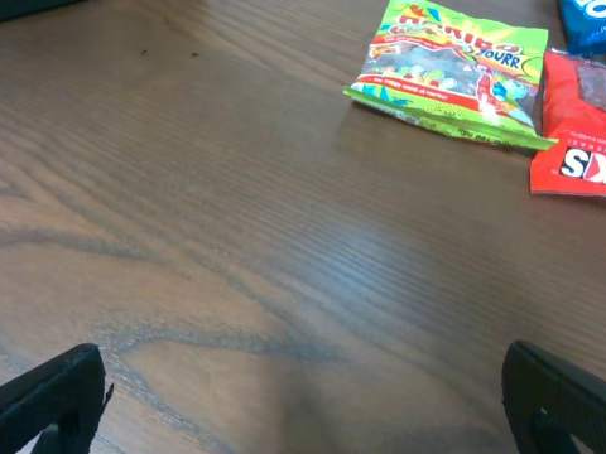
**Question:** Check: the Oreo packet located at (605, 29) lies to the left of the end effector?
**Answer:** no

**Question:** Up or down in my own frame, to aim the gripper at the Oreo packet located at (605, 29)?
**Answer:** up

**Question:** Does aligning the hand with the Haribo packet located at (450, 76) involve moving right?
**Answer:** yes

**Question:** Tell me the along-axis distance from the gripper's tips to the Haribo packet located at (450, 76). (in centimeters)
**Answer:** 24.0 centimeters

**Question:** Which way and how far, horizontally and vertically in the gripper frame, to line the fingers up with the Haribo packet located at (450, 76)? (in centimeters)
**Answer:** 10.8 centimeters right, 4.7 centimeters up

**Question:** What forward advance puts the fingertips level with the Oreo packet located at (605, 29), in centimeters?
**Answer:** 31.8 centimeters

